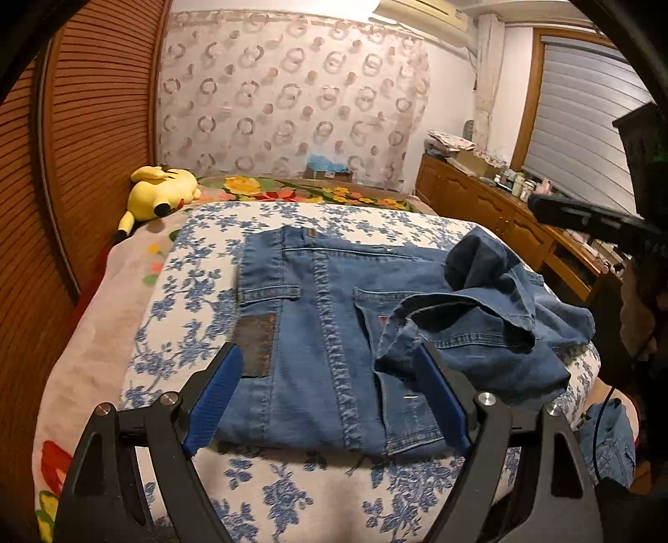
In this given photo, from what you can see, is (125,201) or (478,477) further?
(125,201)

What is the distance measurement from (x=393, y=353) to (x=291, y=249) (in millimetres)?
145

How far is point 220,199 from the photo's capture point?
103.3cm

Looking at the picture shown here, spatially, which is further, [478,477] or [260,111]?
[260,111]

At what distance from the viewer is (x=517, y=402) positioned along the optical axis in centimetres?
17.0

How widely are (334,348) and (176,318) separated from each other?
154 mm

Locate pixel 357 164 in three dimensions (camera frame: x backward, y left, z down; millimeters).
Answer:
(-2065, -250, -1009)

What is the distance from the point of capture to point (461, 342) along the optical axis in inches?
7.61

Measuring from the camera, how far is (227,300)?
9.79 inches

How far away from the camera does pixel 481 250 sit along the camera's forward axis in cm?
24.8

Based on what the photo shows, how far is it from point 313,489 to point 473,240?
0.288 meters

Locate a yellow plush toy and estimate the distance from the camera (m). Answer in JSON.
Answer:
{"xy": [163, 194], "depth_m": 0.732}

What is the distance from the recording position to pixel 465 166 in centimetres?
167.1

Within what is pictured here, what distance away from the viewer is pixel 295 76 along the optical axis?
150.0 centimetres

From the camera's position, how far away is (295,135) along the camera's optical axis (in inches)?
71.45

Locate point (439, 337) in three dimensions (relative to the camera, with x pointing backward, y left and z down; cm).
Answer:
(-20.4, -9.5, 4.8)

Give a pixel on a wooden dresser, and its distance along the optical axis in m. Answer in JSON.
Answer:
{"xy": [480, 201], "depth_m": 1.538}

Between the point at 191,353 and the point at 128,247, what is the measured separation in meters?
0.669
